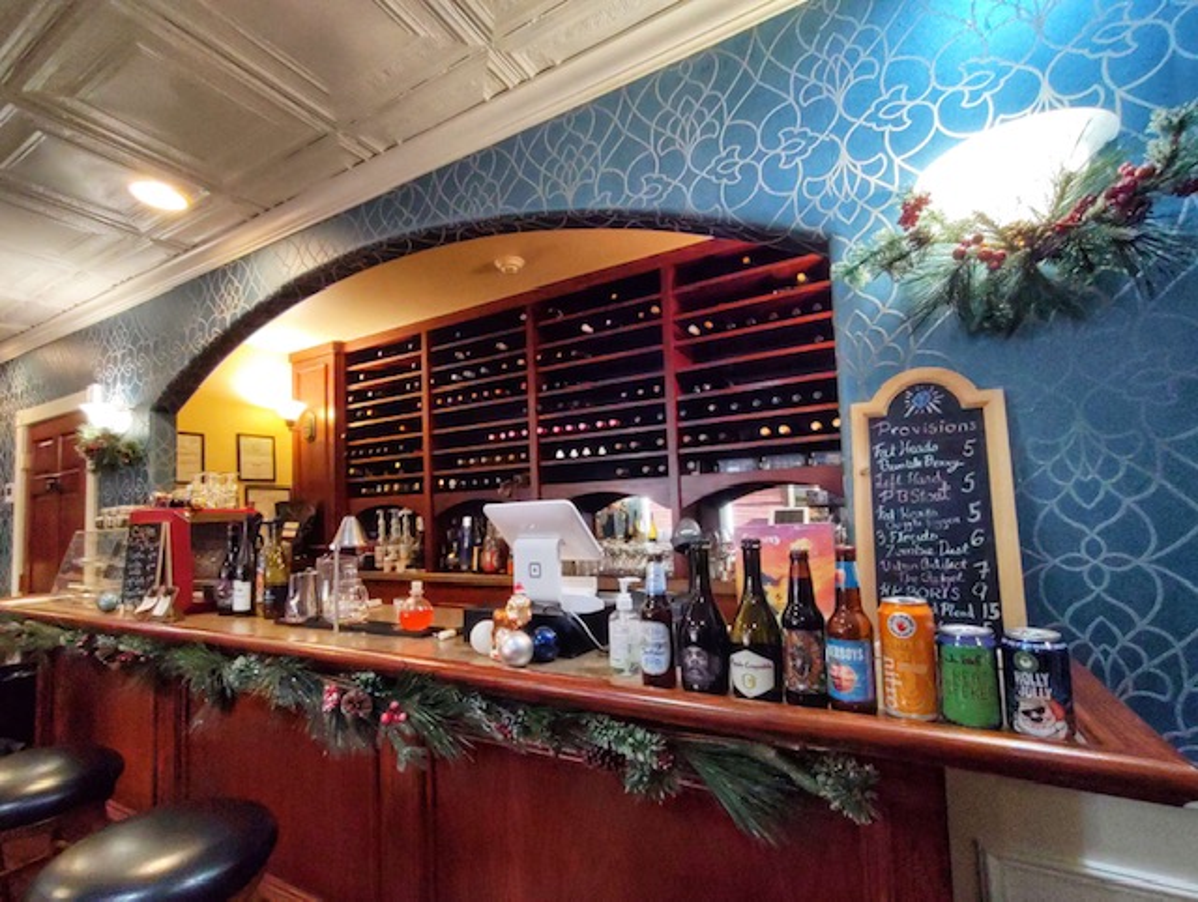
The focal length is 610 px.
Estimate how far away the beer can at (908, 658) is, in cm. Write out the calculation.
Edge pixels: (905, 596), (910, 719)
True size ~ 18.5 cm
Apparent size = sqrt((910 - 905)**2 + (719 - 596)**2) = 123 px
Distance = focal length * true size / apparent size = 610 * 18.5 / 123 = 91.7 cm
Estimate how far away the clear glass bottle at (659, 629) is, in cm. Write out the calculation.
Edge pixels: (658, 556), (657, 687)
True size ~ 24.7 cm
Apparent size = sqrt((658 - 657)**2 + (687 - 556)**2) = 131 px
Distance = focal length * true size / apparent size = 610 * 24.7 / 131 = 115.0 cm
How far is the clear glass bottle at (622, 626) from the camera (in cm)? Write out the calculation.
Edge pixels: (625, 577), (625, 676)
True size ~ 20.2 cm
Apparent size = 676 - 577 = 99 px
Distance = focal length * true size / apparent size = 610 * 20.2 / 99 = 124.5 cm
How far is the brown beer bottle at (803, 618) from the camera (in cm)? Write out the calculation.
Edge pixels: (800, 548), (805, 706)
True size ~ 26.1 cm
Apparent size = sqrt((805 - 800)**2 + (706 - 548)**2) = 158 px
Distance = focal length * true size / apparent size = 610 * 26.1 / 158 = 100.8 cm
